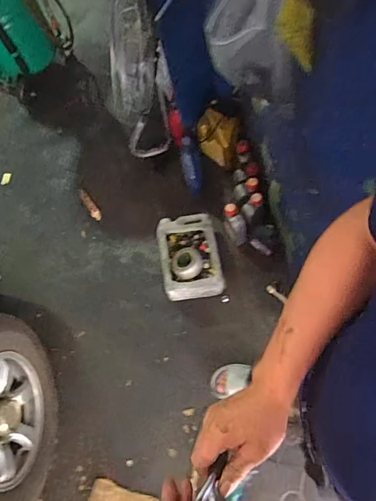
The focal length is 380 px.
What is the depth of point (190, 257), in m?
1.498
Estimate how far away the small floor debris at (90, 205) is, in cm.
183.2
